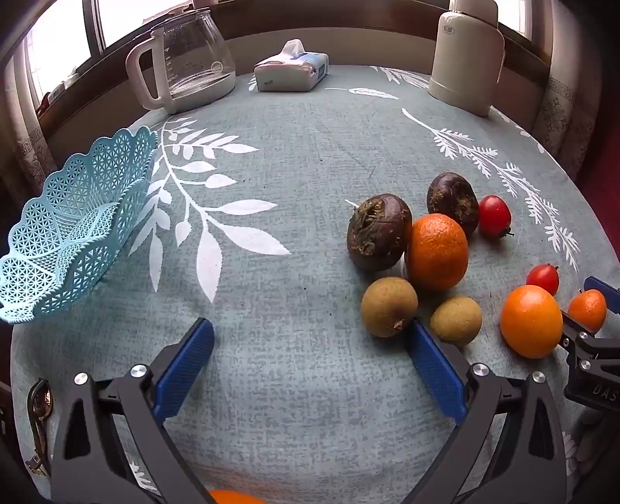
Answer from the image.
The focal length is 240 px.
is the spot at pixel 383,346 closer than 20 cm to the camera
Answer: Yes
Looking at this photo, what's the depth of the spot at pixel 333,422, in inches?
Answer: 3.2
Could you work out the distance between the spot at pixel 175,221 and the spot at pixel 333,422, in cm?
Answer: 16.5
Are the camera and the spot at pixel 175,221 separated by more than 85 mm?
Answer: Yes
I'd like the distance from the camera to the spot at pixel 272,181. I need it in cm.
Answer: 17.7
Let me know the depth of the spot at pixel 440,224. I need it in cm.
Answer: 10.1
